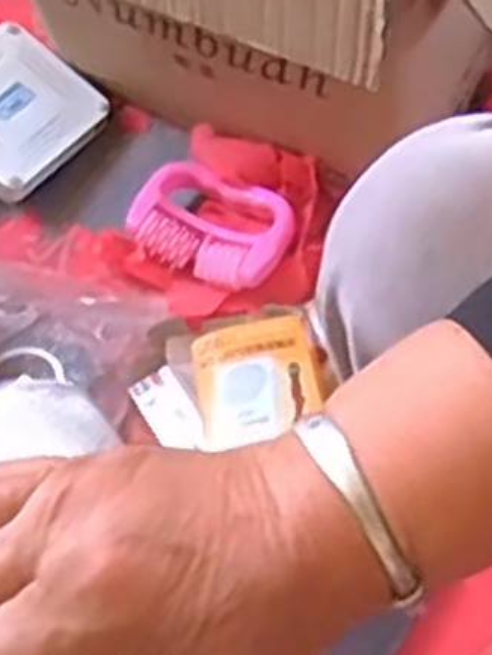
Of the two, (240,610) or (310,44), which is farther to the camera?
(310,44)

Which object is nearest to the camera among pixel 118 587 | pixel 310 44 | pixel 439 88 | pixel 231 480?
pixel 118 587

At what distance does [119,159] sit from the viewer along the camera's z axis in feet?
3.373

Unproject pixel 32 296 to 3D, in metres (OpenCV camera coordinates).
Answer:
(-0.172, -0.026, 0.932)

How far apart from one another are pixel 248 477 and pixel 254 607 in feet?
0.125

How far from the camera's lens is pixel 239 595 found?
0.926ft

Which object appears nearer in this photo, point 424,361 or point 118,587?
point 118,587

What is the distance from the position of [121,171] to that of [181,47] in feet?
0.587

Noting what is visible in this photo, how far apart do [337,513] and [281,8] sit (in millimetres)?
496

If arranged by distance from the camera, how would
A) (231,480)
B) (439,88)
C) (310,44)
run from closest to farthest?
(231,480), (310,44), (439,88)

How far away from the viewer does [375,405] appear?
0.318m

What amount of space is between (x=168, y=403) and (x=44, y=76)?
0.334 metres

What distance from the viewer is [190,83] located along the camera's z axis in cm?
91.9

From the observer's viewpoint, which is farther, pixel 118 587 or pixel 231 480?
pixel 231 480

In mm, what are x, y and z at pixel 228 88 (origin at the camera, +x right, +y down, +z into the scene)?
(-14, -192, 903)

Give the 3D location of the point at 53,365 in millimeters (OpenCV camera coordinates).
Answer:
(-150, 30, 905)

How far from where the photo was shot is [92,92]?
1.021 m

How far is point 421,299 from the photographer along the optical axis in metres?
0.416

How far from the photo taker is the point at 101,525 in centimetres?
28.6

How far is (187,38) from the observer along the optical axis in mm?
866

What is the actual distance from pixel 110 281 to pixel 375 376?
64.5 centimetres

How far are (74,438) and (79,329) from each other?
1.768 ft

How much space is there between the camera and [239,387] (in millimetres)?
836
